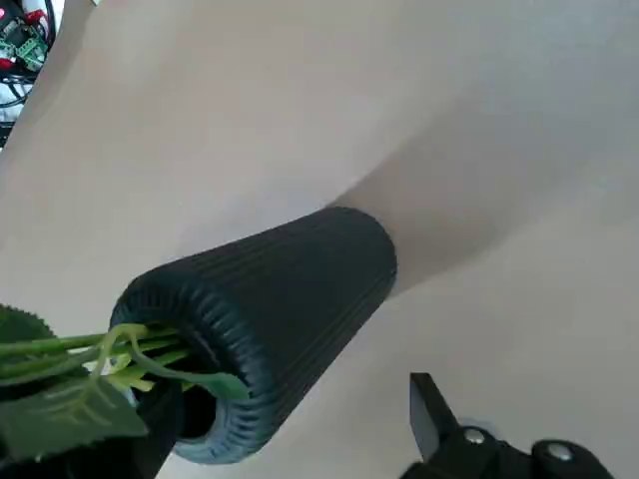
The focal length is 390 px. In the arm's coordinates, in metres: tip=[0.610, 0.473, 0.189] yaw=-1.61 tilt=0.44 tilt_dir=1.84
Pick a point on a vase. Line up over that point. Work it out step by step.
Vase: at (315, 285)
Going straight down, the gripper lands at: (343, 326)
Offset right in the picture ≈ -0.014 m
Offset up in the picture ≈ 0.021 m
Picture right, in the arm's axes = (cos(yaw), sin(yaw)) = (cos(-1.61), sin(-1.61)) = (-0.039, -0.999)
Picture up, in the arm's axes = (-sin(yaw), cos(yaw)) = (0.999, -0.039)
Move = offset right × picture right + offset up × picture up = -0.014 × (-0.039, -0.999) + 0.021 × (0.999, -0.039) = (0.022, 0.013) m
New position = tip + move = (0.610, 0.473) + (0.022, 0.013) = (0.632, 0.486) m
Distance to move = √(0.022² + 0.013²) = 0.026 m
Already lined up (within 0.02 m)? 0.026 ≥ 0.02, so no
